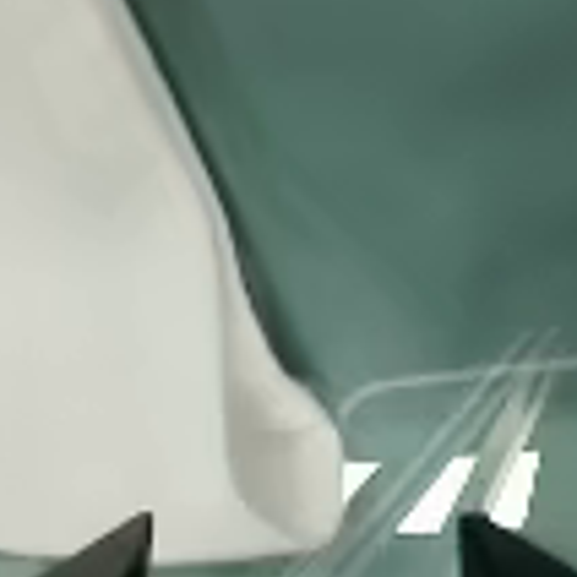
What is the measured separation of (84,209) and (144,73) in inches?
1.35

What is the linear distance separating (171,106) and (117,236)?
33 mm

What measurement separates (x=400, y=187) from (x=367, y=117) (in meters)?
0.011

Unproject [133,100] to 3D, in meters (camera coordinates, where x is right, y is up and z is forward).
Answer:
(-0.024, 0.029, 0.196)

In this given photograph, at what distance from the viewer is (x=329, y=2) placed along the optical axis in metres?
0.167

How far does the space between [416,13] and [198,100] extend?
4.2 cm

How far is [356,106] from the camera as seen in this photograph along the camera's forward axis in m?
0.174

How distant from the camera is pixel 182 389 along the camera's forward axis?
0.227 meters

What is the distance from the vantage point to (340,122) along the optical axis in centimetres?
17.7

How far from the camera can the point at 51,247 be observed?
0.228 m

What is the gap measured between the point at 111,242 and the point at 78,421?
51 millimetres

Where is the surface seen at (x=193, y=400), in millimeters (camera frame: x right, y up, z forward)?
(-17, -20, 227)

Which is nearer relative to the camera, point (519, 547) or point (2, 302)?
point (519, 547)

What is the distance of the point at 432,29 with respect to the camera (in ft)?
0.527

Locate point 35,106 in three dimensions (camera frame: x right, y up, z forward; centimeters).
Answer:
(-4.2, 3.1, 21.0)

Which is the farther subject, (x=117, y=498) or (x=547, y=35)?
(x=117, y=498)

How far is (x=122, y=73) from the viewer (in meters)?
0.194

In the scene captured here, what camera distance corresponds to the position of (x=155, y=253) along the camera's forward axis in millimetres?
212

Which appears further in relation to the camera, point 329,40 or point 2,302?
point 2,302

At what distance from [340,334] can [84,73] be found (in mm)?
58

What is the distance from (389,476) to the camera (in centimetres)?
21.0
